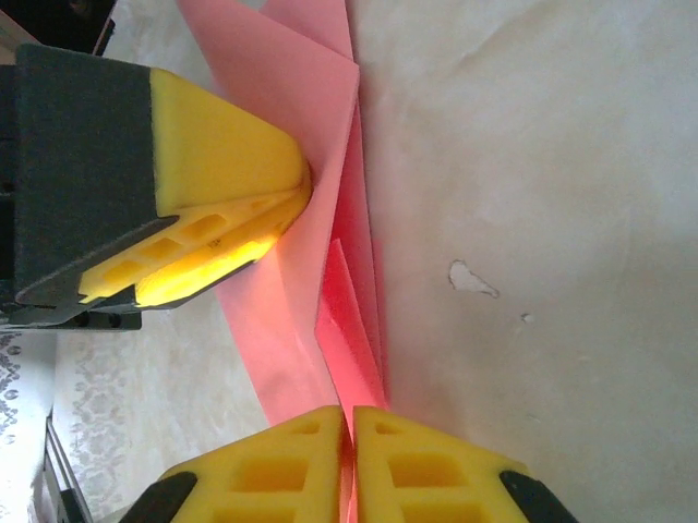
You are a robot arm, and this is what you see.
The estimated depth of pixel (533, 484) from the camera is 6.0 cm.
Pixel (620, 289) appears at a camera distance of 6.5 cm.
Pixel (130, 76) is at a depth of 9.4 cm.
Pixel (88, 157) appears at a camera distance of 9.0 cm.
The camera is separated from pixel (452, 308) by 8.8 cm.
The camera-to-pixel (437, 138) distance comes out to 9.3 cm.
